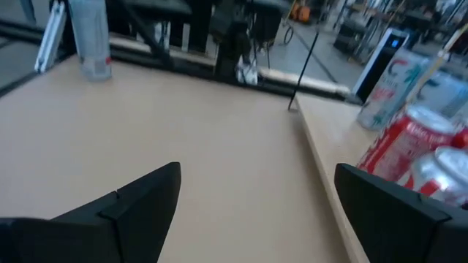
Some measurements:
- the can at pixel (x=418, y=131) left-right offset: 19 cm right.
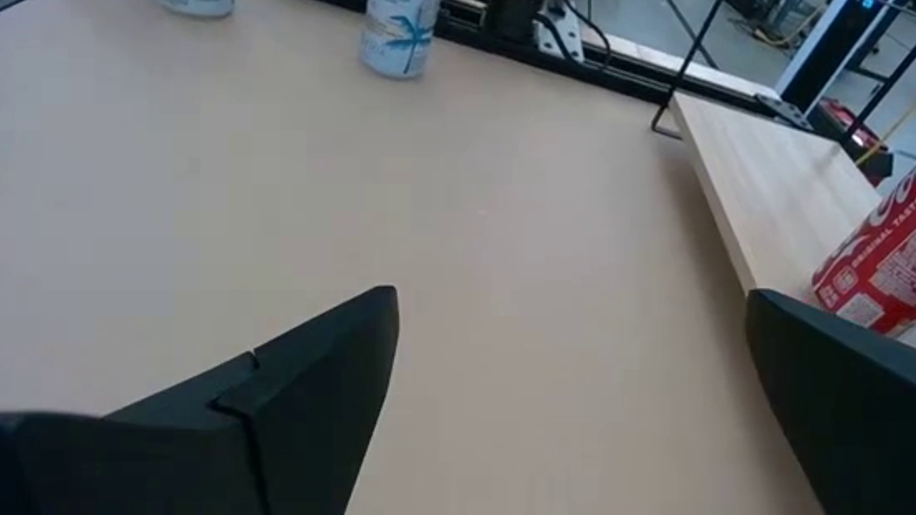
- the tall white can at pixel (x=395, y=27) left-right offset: 12 cm left.
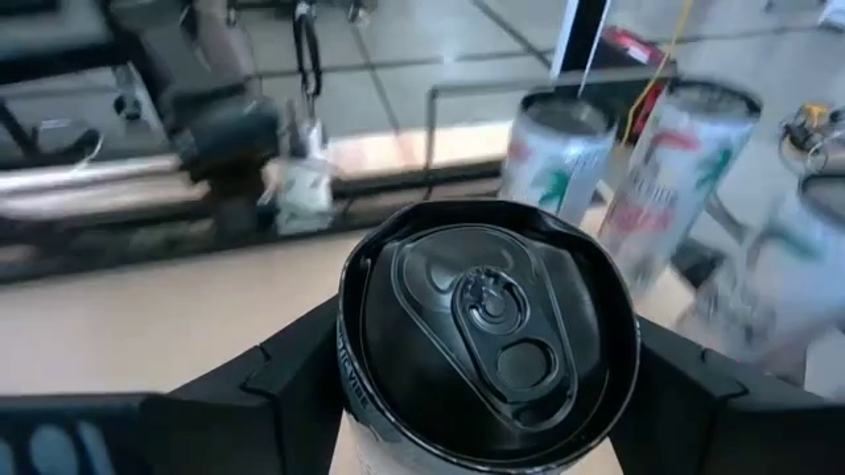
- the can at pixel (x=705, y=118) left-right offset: 15 cm right.
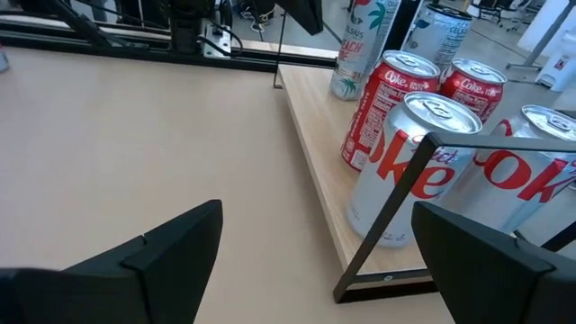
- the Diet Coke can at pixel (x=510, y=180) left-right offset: 16 cm right.
